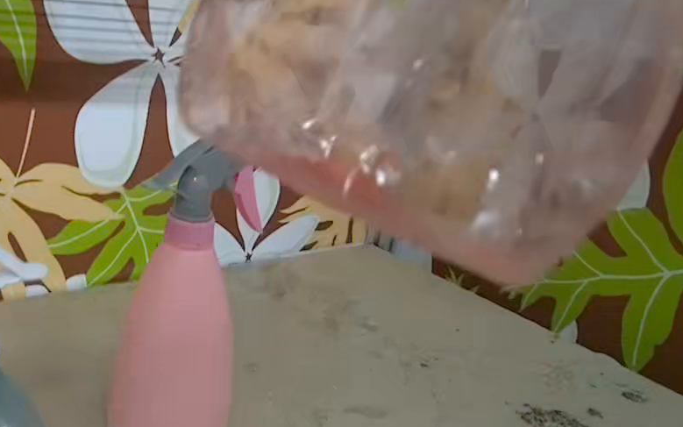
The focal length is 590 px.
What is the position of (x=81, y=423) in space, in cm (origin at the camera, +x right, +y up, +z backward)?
(-17.7, -13.8, -37.3)

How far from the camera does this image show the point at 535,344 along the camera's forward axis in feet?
2.19

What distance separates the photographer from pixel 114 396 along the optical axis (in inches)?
14.05

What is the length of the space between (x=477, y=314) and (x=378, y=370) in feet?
0.64

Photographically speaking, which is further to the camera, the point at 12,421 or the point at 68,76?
the point at 68,76

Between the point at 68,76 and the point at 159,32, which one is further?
the point at 159,32

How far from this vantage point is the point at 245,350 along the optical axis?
0.52 m

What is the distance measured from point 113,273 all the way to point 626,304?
0.54 m

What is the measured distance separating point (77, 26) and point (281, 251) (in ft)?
1.27

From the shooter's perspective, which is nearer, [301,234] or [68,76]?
[68,76]

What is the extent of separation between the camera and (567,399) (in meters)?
0.58

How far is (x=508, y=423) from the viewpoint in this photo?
51.8cm

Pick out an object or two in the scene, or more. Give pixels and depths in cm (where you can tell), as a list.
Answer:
- opaque pink cone bottle [169, 367]: 34.1 cm
- translucent orange rounded plastic bottle [466, 3]

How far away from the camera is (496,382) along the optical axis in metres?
0.57

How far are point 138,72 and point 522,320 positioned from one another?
47.2 cm

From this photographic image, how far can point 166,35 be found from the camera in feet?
1.92

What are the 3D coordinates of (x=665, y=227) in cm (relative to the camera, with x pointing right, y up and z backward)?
(29.2, -1.6, -70.1)

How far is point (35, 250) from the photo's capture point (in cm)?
54.1
